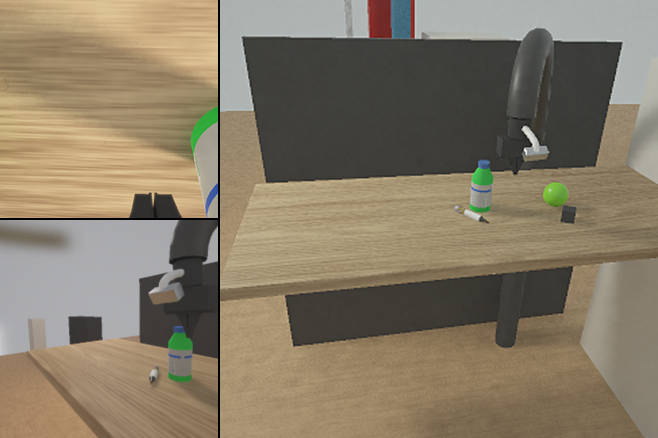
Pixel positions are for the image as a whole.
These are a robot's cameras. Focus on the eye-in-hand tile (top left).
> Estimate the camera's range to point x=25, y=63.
21 centimetres
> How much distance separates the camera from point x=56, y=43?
20 centimetres
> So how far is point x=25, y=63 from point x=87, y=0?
6 centimetres
